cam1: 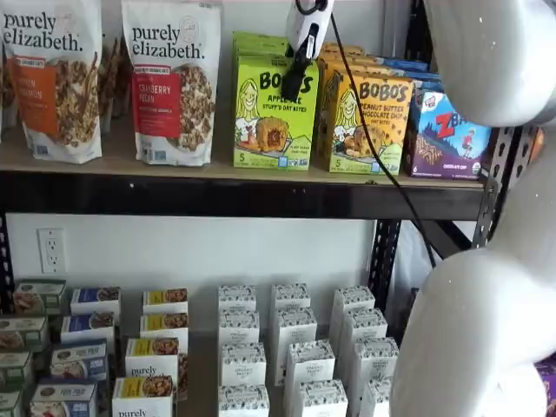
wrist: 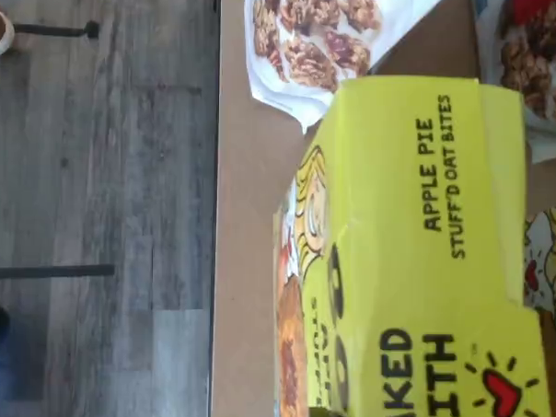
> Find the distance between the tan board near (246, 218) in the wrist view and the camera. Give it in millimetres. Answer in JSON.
{"answer_mm": 284}
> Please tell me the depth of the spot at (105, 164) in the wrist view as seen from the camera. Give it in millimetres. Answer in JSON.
{"answer_mm": 1024}
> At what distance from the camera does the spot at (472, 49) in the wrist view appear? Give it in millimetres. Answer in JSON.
{"answer_mm": 330}
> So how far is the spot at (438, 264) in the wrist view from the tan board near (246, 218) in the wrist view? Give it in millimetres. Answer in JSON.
{"answer_mm": 167}
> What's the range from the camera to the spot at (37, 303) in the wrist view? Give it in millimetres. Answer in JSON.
{"answer_mm": 948}
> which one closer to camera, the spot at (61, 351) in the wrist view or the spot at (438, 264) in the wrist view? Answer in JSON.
{"answer": "spot at (438, 264) in the wrist view"}
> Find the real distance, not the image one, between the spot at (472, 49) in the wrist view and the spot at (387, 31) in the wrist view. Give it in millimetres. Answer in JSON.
{"answer_mm": 156}
